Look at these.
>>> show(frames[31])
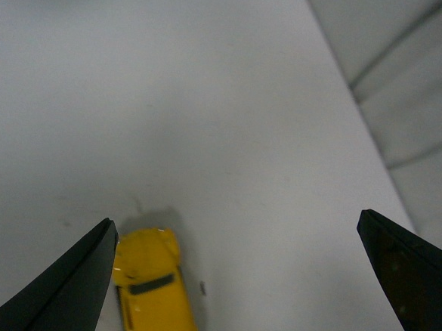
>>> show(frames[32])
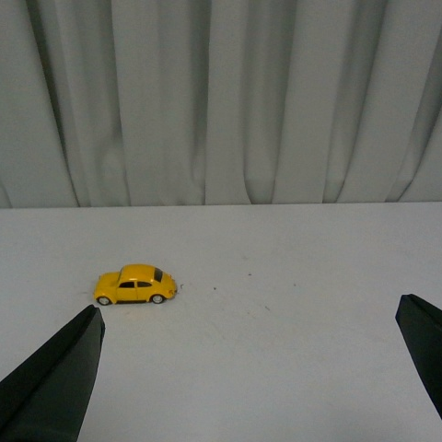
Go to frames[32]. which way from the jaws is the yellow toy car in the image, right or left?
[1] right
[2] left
[2]
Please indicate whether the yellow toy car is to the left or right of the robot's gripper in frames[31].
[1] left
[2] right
[1]
